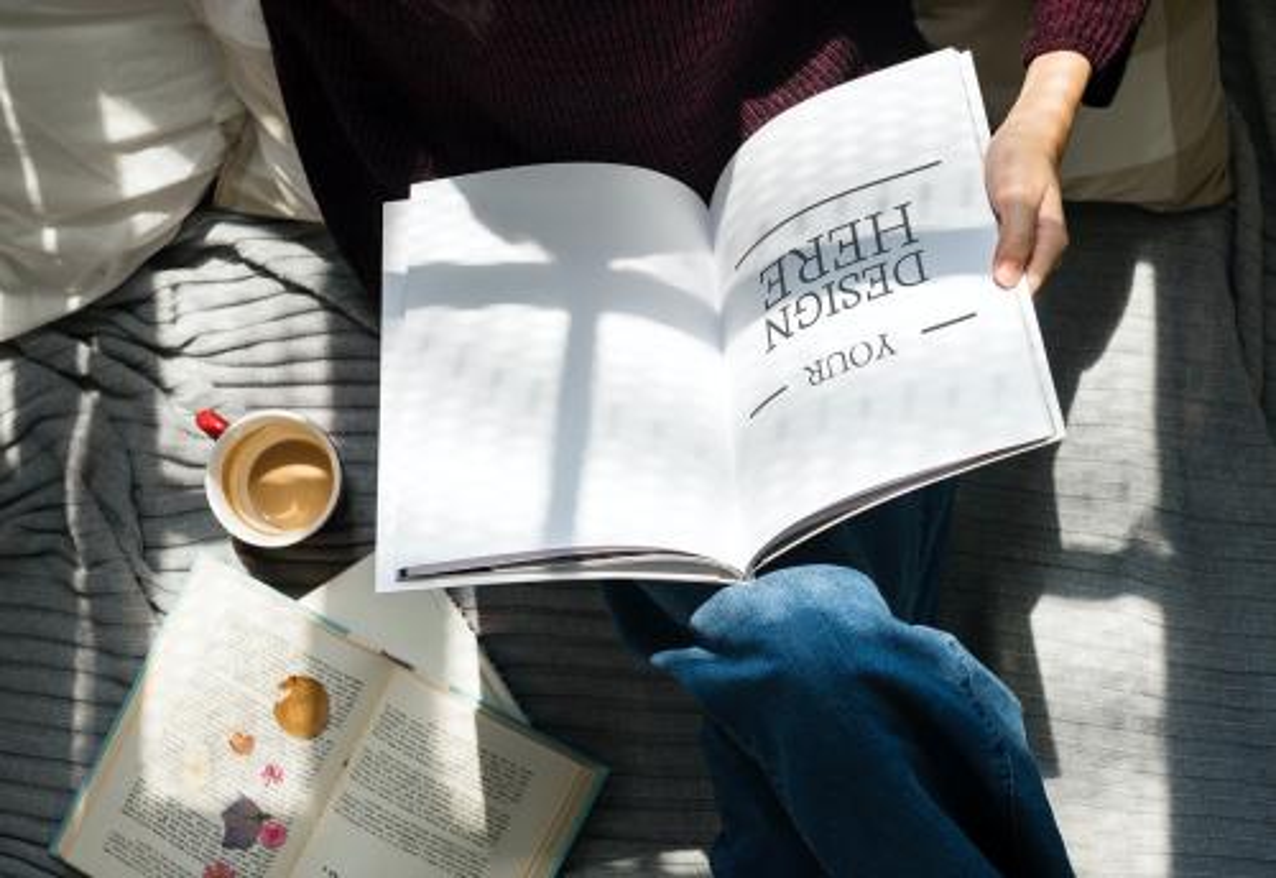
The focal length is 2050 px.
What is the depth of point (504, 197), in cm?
124.0
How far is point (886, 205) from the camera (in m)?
1.146
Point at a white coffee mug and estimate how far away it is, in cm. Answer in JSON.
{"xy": [259, 465], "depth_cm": 147.7}
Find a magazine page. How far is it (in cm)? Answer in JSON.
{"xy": [871, 302], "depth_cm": 112.8}
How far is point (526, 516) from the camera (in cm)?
115.5
